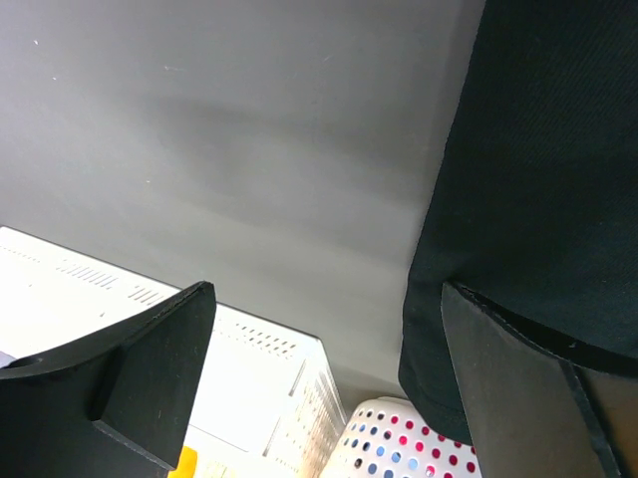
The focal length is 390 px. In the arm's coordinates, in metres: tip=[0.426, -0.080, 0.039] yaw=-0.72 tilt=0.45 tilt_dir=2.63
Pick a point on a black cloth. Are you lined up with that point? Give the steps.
Black cloth: at (530, 224)
Going straight down, the gripper lands at: (348, 248)
Offset right in the picture: about 0.054 m
Offset up in the picture: about 0.046 m
Picture right, in the arm's axes = (cos(yaw), sin(yaw)) = (cos(-0.72), sin(-0.72)) = (0.752, -0.659)
Picture up, in the arm's axes = (-sin(yaw), cos(yaw)) = (0.659, 0.752)
Move = offset right * picture right + offset up * picture up = 0.054 * (0.752, -0.659) + 0.046 * (0.659, 0.752) = (0.071, -0.001) m
Target = tip + move = (0.426, -0.080) + (0.071, -0.001) = (0.497, -0.081) m
Length of the move = sqrt(0.071^2 + (-0.001)^2) = 0.071 m
Lined up (within 0.02 m)? 0.071 >= 0.02, so no
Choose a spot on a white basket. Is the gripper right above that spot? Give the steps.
White basket: at (386, 442)
Going straight down, the gripper lands at: (348, 248)
Offset right in the picture: about 0.050 m
Offset up in the picture: about -0.168 m
Picture right, in the arm's axes = (cos(yaw), sin(yaw)) = (cos(-0.72), sin(-0.72)) = (0.752, -0.659)
Picture up, in the arm's axes = (-sin(yaw), cos(yaw)) = (0.659, 0.752)
Move = offset right * picture right + offset up * picture up = 0.050 * (0.752, -0.659) + (-0.168) * (0.659, 0.752) = (-0.073, -0.159) m
Target = tip + move = (0.426, -0.080) + (-0.073, -0.159) = (0.353, -0.239) m
Length of the move = sqrt((-0.073)^2 + (-0.159)^2) = 0.175 m
Lined up (within 0.02 m)? 0.175 >= 0.02, so no
